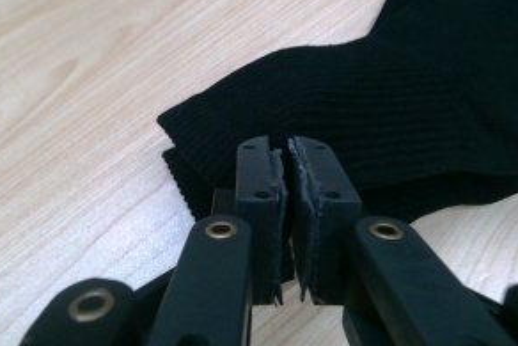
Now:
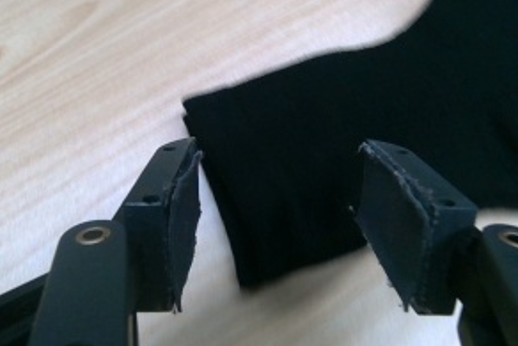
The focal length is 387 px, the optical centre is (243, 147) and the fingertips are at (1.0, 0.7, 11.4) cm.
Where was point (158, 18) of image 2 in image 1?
[133, 67]
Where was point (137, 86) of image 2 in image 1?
[120, 131]
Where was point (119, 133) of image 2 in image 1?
[107, 176]
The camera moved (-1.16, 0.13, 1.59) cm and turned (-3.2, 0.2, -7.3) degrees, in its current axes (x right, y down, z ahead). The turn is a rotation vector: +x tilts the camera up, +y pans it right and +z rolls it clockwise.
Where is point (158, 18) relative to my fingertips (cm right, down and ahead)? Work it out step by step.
In image 1: (133, 67)
Lens distortion: small
Corrected for the turn = (133, 67) rotated by (3.2, -0.2, 7.3) degrees = (143, 30)
Parallax in x = 143 − 158 = -15 px
Pixels from centre = 143 − 243 = -100 px
Depth = (focal length × move right − pixels from centre × move ahead) / parallax = (387 × (-1.16) − (-100) × 1.59) / (-15) = (-448.92 − (-159)) / (-15) = -289.92 / (-15) = 19.3 cm
Right of the camera = (x − centre x) × depth / focal length = (158 − 243) × 19.3 / 387 = -4.2 cm
Down from the camera = (y − centre y) × depth / focal length = (18 − 147) × 19.3 / 387 = -6.4 cm
From the fingertips = (right, down, depth) − fingertips = (-4.2, -6.4, 19.3) − (1.0, 0.7, 11.4) = (-5.2, -7.1, 7.9) cm
Between the fingers? no
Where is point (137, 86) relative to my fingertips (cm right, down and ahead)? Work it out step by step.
In image 1: (120, 131)
Lens distortion: small
Corrected for the turn = (120, 131) rotated by (3.2, -0.2, 7.3) degrees = (122, 94)
Parallax in x = 122 − 137 = -15 px
Pixels from centre = 122 − 243 = -121 px
Depth = (focal length × move right − pixels from centre × move ahead) / parallax = (387 × (-1.16) − (-121) × 1.59) / (-15) = (-448.92 − (-192.39)) / (-15) = -256.53 / (-15) = 17.1 cm
Right of the camera = (x − centre x) × depth / focal length = (137 − 243) × 17.1 / 387 = -4.7 cm
Down from the camera = (y − centre y) × depth / focal length = (86 − 147) × 17.1 / 387 = -2.7 cm
From the fingertips = (right, down, depth) − fingertips = (-4.7, -2.7, 17.1) − (1.0, 0.7, 11.4) = (-5.7, -3.4, 5.7) cm
Between the fingers? no
